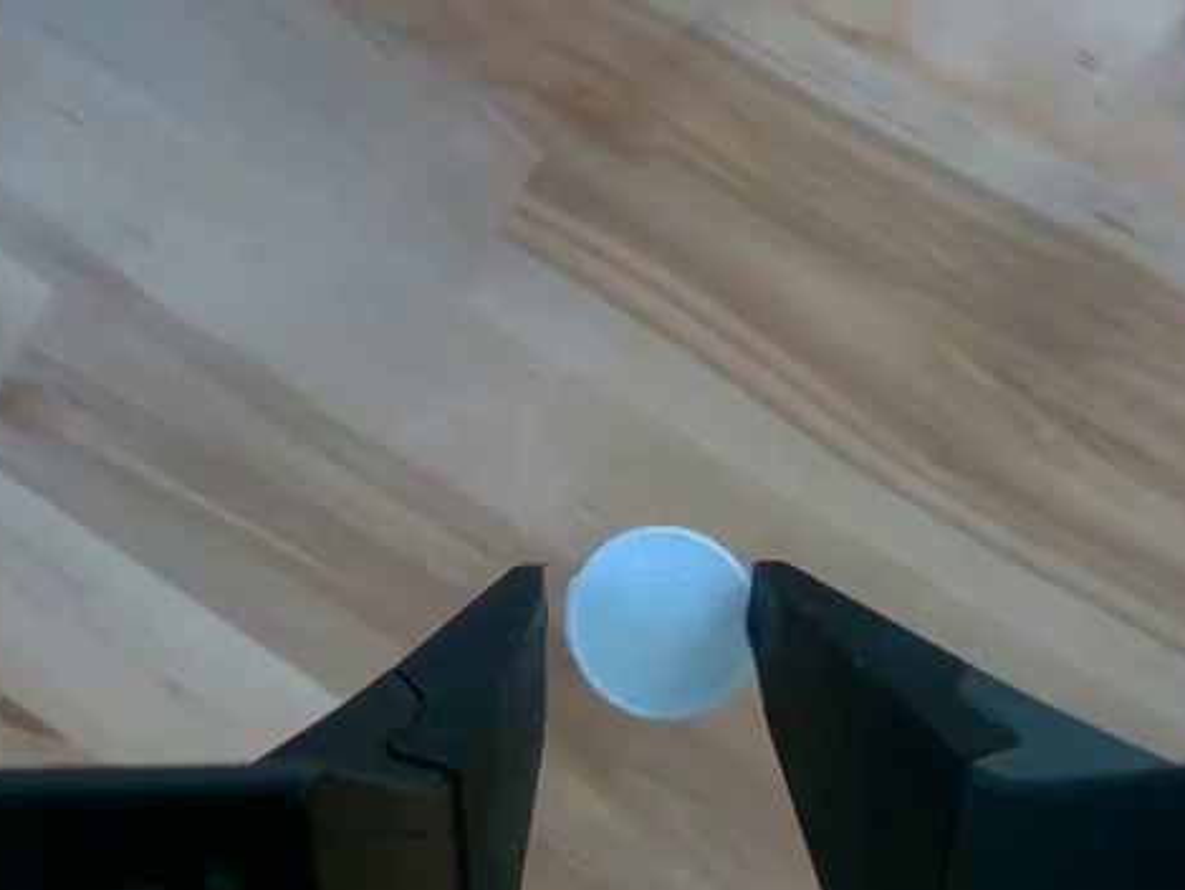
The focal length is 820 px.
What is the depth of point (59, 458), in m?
0.193
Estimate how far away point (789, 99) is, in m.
0.175
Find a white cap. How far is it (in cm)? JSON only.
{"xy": [660, 653], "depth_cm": 11.2}
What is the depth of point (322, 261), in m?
0.186
